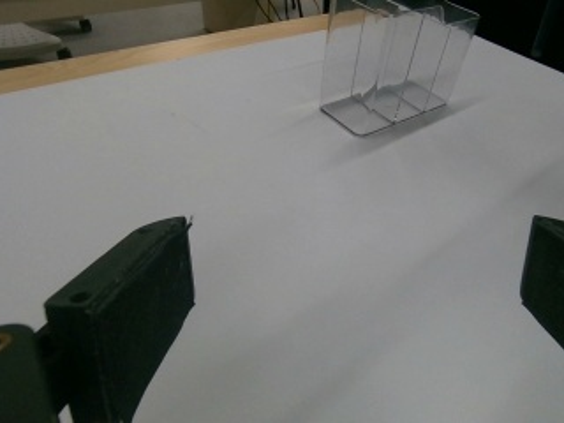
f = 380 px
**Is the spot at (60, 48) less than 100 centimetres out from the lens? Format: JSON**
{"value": false}

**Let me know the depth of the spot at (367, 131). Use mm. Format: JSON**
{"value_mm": 321}

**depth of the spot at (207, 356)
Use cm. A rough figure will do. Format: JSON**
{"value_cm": 19}

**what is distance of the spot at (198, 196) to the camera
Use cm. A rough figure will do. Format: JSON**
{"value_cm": 26}

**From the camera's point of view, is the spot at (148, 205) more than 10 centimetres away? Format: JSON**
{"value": true}

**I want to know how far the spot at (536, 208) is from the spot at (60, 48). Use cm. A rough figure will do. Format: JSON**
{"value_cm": 183}

